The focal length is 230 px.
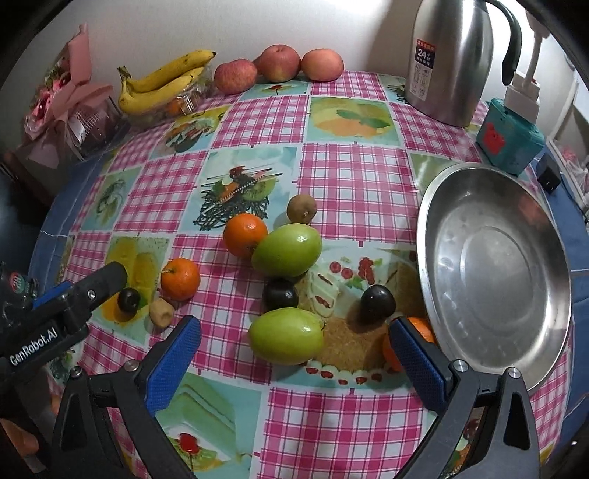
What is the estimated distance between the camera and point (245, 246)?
17.1cm

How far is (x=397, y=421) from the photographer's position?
123 millimetres

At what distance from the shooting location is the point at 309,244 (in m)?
0.160

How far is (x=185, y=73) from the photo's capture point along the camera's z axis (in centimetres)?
28.9

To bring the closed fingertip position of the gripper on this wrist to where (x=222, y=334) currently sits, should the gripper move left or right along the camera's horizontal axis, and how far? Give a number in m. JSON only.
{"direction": "left", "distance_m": 0.060}

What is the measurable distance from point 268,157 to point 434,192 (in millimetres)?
180

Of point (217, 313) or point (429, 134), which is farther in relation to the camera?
point (429, 134)

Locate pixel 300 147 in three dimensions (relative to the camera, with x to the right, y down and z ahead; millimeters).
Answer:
(9, -123, 242)

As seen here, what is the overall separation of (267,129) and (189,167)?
0.373 ft

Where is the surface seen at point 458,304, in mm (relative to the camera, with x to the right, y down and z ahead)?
(142, 44, 153)

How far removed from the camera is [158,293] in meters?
0.194

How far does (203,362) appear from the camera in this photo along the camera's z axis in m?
0.163

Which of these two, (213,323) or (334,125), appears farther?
(334,125)

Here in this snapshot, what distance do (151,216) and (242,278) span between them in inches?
5.98

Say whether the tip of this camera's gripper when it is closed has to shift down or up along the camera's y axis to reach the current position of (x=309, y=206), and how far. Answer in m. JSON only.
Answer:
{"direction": "up", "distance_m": 0.075}

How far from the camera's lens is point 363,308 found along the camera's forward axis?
153mm

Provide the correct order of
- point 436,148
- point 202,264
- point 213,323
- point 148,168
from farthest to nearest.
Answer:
1. point 148,168
2. point 436,148
3. point 202,264
4. point 213,323

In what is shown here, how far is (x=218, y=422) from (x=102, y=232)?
29.2cm

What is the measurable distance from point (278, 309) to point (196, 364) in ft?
0.302

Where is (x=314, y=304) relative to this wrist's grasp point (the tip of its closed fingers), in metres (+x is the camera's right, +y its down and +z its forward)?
(0.015, 0.003, 0.044)

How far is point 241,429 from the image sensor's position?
135 mm

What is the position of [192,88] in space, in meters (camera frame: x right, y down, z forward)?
(-0.176, -0.287, 0.285)

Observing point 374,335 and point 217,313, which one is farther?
point 217,313

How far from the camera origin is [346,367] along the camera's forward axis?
0.150m

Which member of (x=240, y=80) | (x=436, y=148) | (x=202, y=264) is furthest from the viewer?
(x=240, y=80)

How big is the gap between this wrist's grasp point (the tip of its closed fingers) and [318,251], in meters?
0.056

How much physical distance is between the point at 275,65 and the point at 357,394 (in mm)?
461
